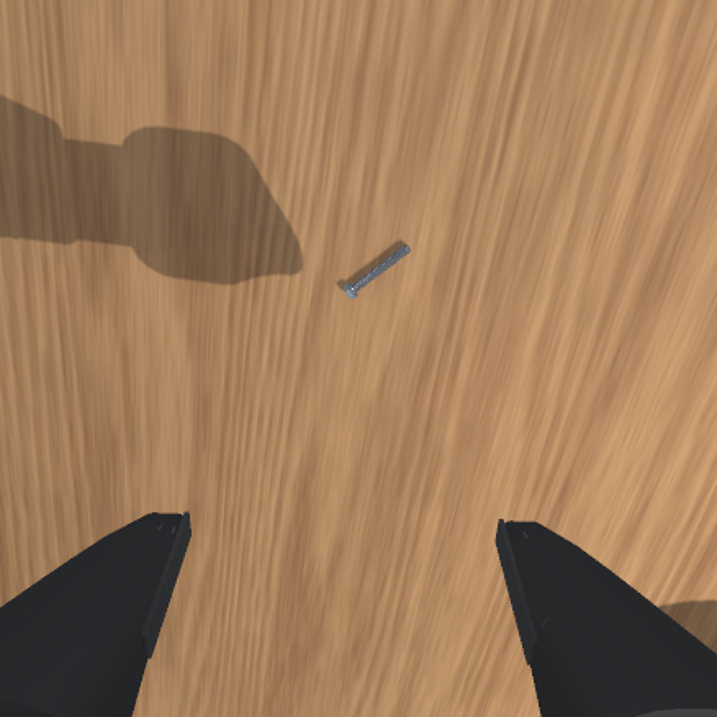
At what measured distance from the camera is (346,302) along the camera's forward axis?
0.219 m

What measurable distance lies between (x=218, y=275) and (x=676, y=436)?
0.161 m

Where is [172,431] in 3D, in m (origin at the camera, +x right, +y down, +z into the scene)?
(-0.071, 0.028, 0.256)

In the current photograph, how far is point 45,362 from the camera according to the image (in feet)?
0.829

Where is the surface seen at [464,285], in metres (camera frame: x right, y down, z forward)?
(0.033, -0.023, 0.209)

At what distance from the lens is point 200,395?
0.246 m

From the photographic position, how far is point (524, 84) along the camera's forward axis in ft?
0.593

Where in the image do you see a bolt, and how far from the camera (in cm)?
[375,272], 20.9 cm

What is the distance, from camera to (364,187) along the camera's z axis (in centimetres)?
20.1

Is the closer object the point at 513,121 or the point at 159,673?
the point at 513,121

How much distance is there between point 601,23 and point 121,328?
17.9cm

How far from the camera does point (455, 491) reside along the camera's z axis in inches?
9.62

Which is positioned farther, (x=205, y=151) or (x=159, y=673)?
(x=159, y=673)

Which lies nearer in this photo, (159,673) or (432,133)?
(432,133)

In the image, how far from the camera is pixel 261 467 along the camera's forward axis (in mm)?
256

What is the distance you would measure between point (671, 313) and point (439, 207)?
0.078 meters

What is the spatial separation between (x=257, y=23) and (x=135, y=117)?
0.158 ft

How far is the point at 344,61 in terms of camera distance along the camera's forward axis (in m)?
0.187
